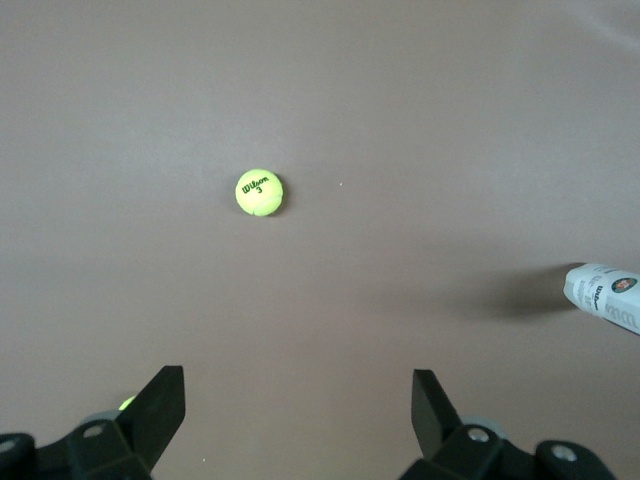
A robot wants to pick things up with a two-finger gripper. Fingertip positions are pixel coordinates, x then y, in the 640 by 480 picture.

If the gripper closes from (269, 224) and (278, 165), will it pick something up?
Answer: Yes

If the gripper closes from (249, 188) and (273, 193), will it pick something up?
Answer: No

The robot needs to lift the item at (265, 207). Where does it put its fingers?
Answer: [[260, 221], [261, 163]]

